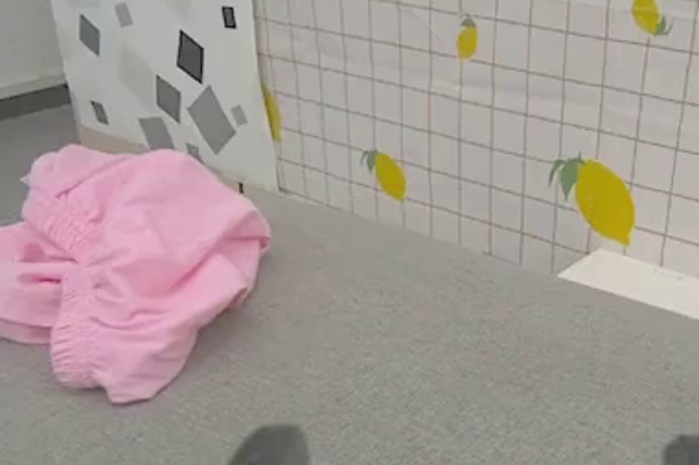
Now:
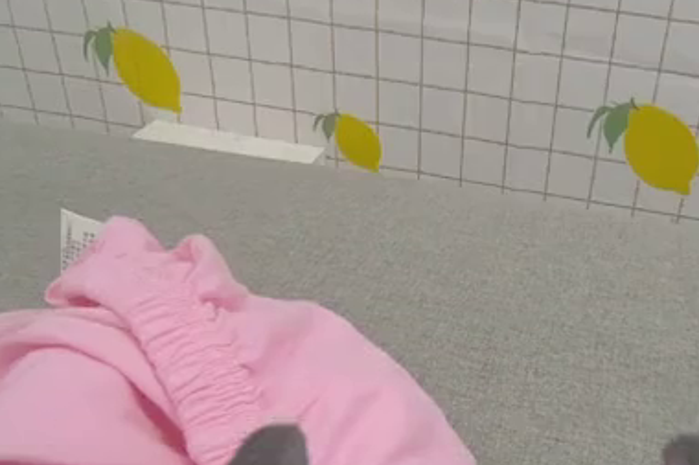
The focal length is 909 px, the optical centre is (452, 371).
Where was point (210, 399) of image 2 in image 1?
out of view
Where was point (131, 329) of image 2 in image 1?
out of view
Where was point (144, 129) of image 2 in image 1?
[585, 258]
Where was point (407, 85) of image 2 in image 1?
out of view
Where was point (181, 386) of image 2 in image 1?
out of view
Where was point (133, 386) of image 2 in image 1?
out of view
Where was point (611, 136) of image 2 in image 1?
out of view
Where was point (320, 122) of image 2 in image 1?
out of view
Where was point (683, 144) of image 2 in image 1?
out of view
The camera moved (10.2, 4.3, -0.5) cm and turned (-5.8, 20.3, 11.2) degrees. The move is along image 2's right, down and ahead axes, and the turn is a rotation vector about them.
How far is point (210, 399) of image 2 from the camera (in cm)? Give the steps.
Same point in image 1: out of view, so can't triangulate
Depth by eye ≈ 23.9 cm
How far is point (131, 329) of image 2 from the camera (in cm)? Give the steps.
Same point in image 1: out of view, so can't triangulate
Depth by eye ≈ 25.0 cm
